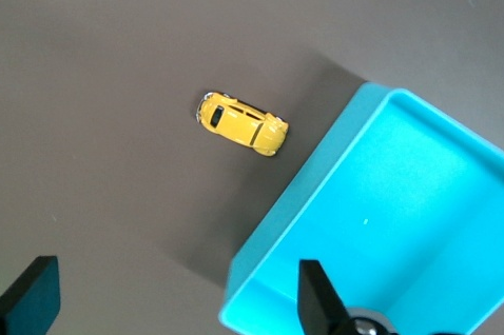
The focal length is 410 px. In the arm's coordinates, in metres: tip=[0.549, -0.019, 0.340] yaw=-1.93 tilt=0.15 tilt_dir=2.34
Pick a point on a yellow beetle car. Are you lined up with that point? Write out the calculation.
Yellow beetle car: at (226, 117)
Where the gripper would land: (214, 103)
Gap right in the picture ~ 0.014 m
Gap up in the picture ~ -0.014 m
Picture right, in the arm's axes = (cos(yaw), sin(yaw)) = (cos(-1.93), sin(-1.93)) = (-0.352, -0.936)
Picture up, in the arm's axes = (-sin(yaw), cos(yaw)) = (0.936, -0.352)
Move = gap right * picture right + gap up * picture up = 0.014 * (-0.352, -0.936) + (-0.014) * (0.936, -0.352) = (-0.018, -0.008) m
New position = tip + move = (0.549, -0.019) + (-0.018, -0.008) = (0.531, -0.027) m
Length of the move = sqrt((-0.018)**2 + (-0.008)**2) = 0.01970 m
Lined up (within 0.02 m)? 0.01970 < 0.02, so yes
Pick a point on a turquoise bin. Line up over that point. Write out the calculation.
Turquoise bin: at (419, 217)
Where the gripper would land: (214, 103)
Gap right in the picture ~ 0.258 m
Gap up in the picture ~ -0.150 m
Picture right, in the arm's axes = (cos(yaw), sin(yaw)) = (cos(-1.93), sin(-1.93)) = (-0.352, -0.936)
Picture up, in the arm's axes = (-sin(yaw), cos(yaw)) = (0.936, -0.352)
Move = gap right * picture right + gap up * picture up = 0.258 * (-0.352, -0.936) + (-0.150) * (0.936, -0.352) = (-0.231, -0.189) m
New position = tip + move = (0.549, -0.019) + (-0.231, -0.189) = (0.318, -0.208) m
Length of the move = sqrt((-0.231)**2 + (-0.189)**2) = 0.298 m
Lined up already (within 0.02 m)? 0.298 >= 0.02, so no
